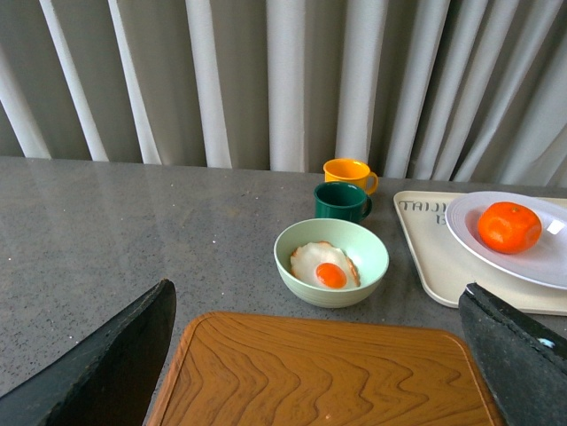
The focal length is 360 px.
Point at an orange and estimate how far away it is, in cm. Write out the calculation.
Location: (508, 226)
Edges: (501, 252), (517, 204)
Span in pixels = √((517 − 501)² + (252 − 204)²) = 51 px
Real span ≈ 6.8 cm
Depth = focal length × real span ÷ span in pixels = 360 × 6.8 ÷ 51 = 48.0 cm
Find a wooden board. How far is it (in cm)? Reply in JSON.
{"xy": [244, 368], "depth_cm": 32.5}
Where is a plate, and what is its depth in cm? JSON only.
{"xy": [540, 265], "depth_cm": 46.6}
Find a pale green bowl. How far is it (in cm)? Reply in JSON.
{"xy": [359, 243], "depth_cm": 44.7}
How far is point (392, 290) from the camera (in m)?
0.429
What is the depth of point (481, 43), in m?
0.533
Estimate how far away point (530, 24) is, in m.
0.521
